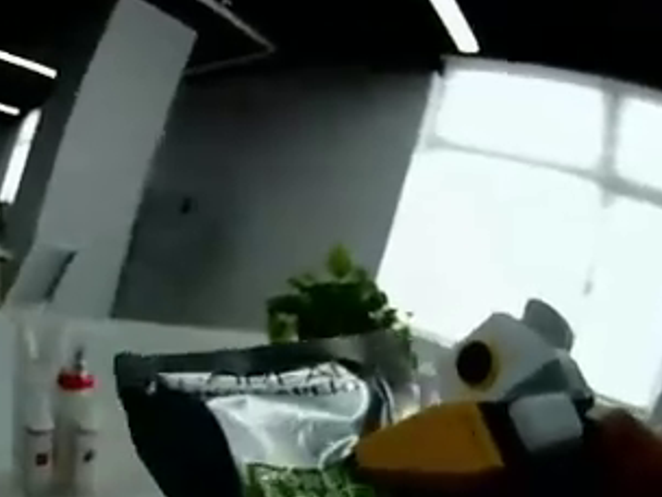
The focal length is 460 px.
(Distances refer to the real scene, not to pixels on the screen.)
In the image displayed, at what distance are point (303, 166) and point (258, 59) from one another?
1196 millimetres

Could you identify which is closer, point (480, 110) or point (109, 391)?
point (109, 391)

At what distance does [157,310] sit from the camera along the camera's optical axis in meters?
3.520

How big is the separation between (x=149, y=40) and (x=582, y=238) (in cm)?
297.8

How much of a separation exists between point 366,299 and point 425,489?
3.685ft

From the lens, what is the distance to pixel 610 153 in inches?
90.00

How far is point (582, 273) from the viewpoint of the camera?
225.6 centimetres

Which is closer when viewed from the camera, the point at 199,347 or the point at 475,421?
the point at 475,421

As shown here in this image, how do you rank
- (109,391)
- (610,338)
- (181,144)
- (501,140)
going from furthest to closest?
(181,144)
(501,140)
(610,338)
(109,391)

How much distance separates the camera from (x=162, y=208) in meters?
3.754

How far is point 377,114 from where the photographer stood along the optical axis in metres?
3.042

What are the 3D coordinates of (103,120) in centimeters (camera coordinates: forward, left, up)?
(267.9, 144.0, 88.8)

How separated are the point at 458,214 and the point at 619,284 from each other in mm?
1023

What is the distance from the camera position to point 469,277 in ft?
8.446

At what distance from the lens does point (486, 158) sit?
2672mm

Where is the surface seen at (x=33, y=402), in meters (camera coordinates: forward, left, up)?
(0.366, 0.291, -0.137)

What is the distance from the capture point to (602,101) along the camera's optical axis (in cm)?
235.5
